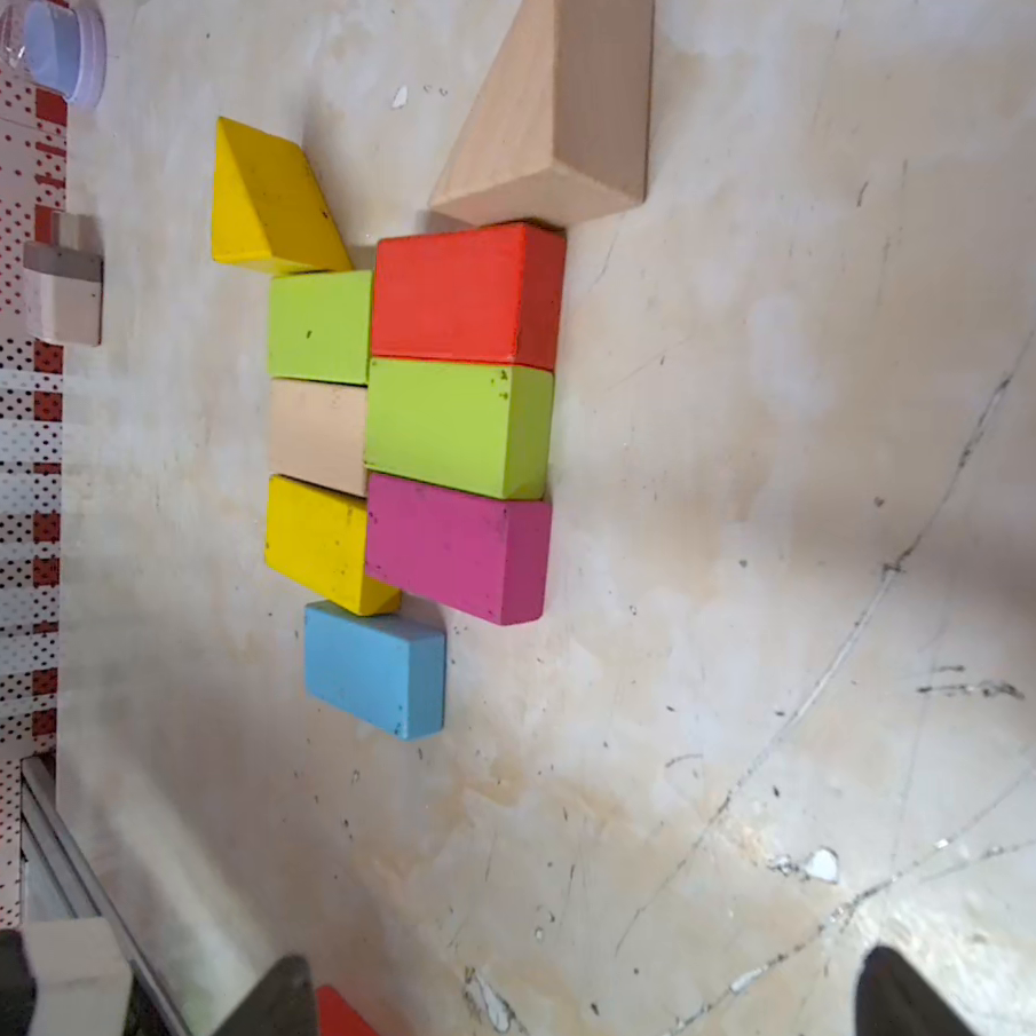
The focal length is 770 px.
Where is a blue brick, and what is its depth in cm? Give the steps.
Pixel: (378, 670)
Edge pixels: (365, 720), (382, 615)
Span in the image = sqrt((382 - 365)**2 + (720 - 615)**2) = 106 px
Real span ~ 3.1 cm
Distance from the camera = focal length * real span / span in the image = 770 * 3.1 / 106 = 22.5 cm
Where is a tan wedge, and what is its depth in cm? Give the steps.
Pixel: (558, 121)
Edge pixels: (490, 67), (648, 143)
Span in the image = sqrt((648 - 490)**2 + (143 - 67)**2) = 175 px
Real span ~ 3.6 cm
Distance from the camera = focal length * real span / span in the image = 770 * 3.6 / 175 = 15.8 cm
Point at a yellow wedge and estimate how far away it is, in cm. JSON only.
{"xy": [271, 196], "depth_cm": 24.0}
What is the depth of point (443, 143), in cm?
21.6
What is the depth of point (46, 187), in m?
0.50
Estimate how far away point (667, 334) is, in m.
0.17
